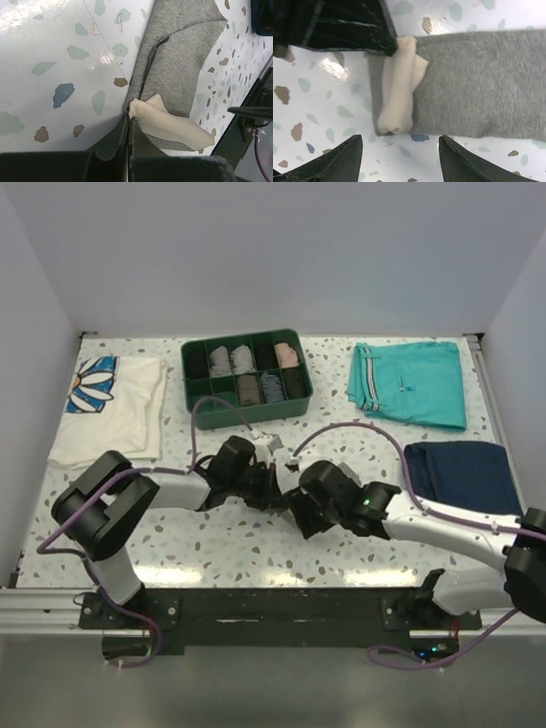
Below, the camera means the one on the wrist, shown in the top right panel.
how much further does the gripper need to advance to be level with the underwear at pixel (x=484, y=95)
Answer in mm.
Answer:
58 mm
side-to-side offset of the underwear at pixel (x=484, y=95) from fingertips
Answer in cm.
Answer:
right by 7.8 cm
